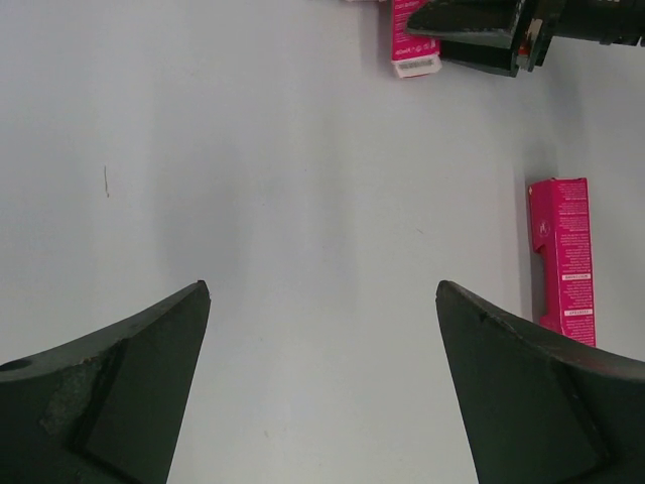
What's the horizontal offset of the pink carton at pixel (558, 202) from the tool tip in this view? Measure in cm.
19.6 cm right.
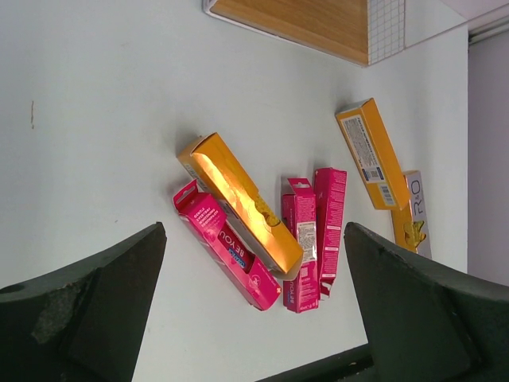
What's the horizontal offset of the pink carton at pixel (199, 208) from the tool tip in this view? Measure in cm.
6.0 cm left.
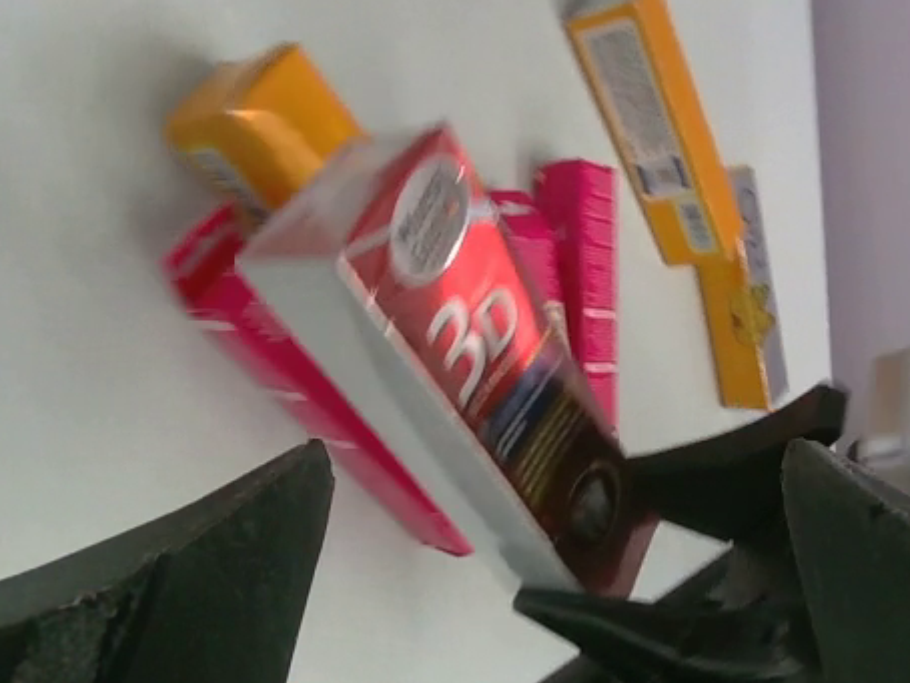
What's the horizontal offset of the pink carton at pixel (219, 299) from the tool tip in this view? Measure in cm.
11.5 cm left.
